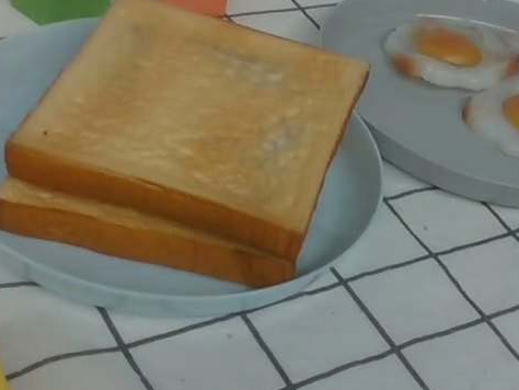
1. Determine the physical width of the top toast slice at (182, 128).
11.5 cm
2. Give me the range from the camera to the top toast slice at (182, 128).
39.6 cm
